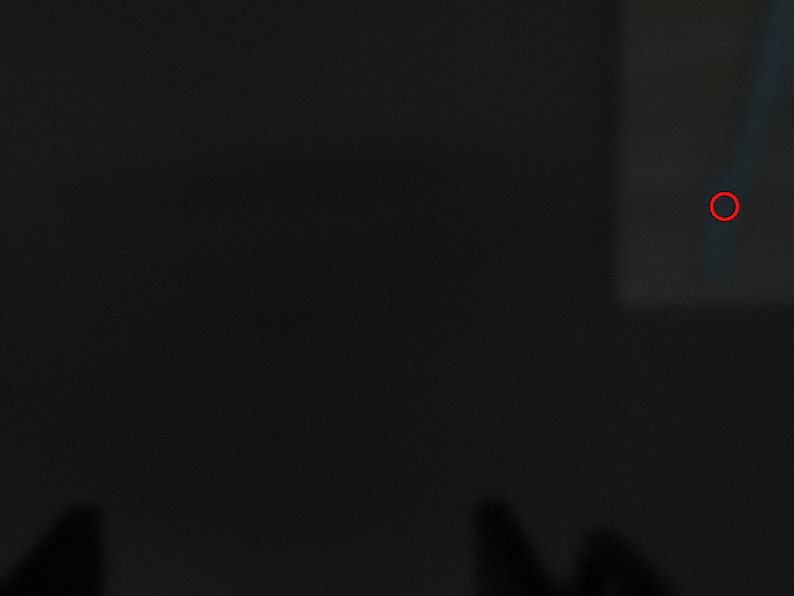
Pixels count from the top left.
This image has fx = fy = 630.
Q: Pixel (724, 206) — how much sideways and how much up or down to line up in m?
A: 0.255 to the right, 0.081 up
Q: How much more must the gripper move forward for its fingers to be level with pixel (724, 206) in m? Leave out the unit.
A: 0.230
